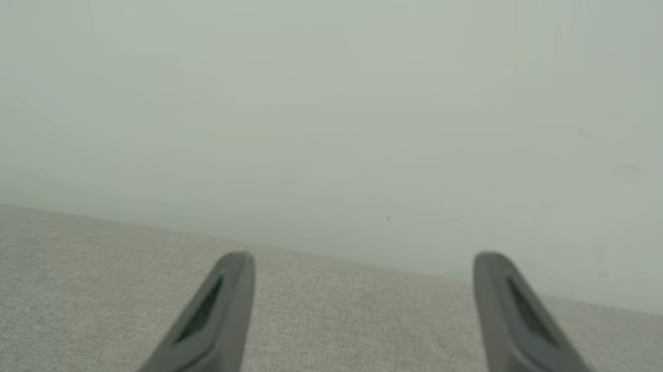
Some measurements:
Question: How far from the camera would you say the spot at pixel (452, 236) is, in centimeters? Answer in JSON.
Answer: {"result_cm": 61.4}

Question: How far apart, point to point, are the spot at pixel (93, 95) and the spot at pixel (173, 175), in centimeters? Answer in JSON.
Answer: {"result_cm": 12.0}

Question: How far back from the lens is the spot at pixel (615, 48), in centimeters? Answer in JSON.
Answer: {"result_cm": 51.9}

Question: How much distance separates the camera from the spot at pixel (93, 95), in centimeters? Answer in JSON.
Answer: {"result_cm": 63.3}

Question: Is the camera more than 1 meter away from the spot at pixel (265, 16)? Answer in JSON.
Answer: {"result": false}

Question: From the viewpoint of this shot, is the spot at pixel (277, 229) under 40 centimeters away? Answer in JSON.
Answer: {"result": false}

